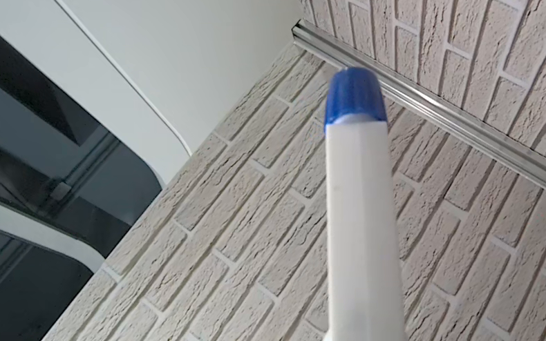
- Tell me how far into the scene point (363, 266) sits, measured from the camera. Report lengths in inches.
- 3.5 inches.
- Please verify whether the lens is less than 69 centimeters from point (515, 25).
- Yes.
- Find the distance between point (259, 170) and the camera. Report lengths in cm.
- 88.1 centimeters.
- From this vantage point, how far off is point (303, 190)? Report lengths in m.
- 0.848 meters.
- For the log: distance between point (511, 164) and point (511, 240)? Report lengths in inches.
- 5.0 inches.
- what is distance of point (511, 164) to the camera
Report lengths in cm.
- 75.0 centimeters.
